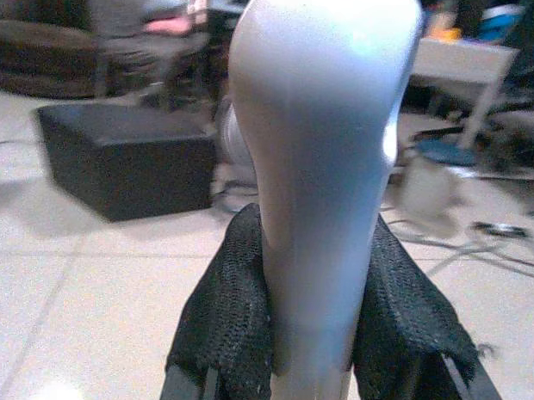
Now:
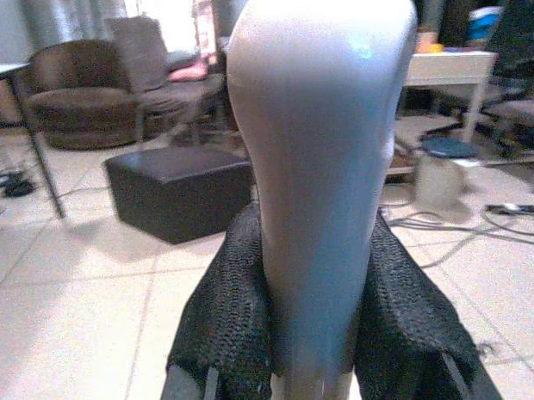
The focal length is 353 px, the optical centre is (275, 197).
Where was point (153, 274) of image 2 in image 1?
[77, 255]
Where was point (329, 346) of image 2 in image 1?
on the gripper
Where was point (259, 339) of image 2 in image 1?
on the gripper
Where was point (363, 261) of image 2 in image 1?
on the gripper
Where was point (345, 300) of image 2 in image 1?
on the gripper
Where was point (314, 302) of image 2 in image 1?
moved
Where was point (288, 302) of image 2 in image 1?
moved
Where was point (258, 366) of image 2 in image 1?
on the gripper
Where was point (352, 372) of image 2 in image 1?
on the gripper
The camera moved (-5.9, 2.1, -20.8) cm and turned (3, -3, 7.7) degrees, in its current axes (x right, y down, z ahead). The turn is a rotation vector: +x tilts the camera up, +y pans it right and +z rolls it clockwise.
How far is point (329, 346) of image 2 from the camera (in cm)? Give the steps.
Same point in image 1: it moves with the camera, so can't triangulate
Depth by eye ≈ 6.6 cm
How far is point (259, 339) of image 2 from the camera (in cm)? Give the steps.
Same point in image 1: it moves with the camera, so can't triangulate
Depth by eye ≈ 5.4 cm
